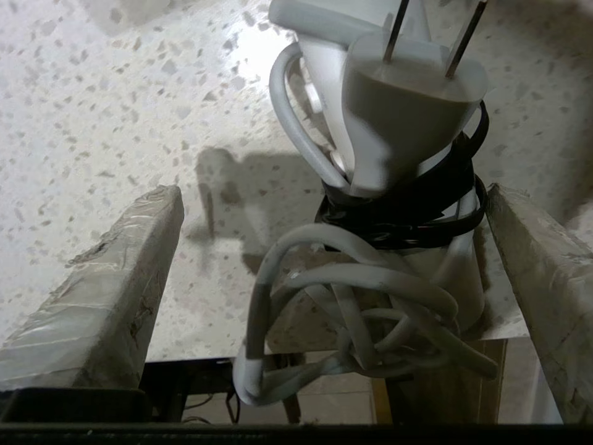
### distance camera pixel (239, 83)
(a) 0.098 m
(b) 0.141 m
(b) 0.141 m

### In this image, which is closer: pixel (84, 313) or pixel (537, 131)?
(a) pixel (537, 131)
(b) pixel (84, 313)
(b) pixel (84, 313)

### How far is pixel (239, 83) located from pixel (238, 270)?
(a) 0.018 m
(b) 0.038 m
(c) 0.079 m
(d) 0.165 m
(c) 0.079 m

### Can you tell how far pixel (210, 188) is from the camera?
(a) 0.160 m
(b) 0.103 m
(a) 0.160 m

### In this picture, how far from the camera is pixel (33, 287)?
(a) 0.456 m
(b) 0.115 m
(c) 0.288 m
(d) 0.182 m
(d) 0.182 m

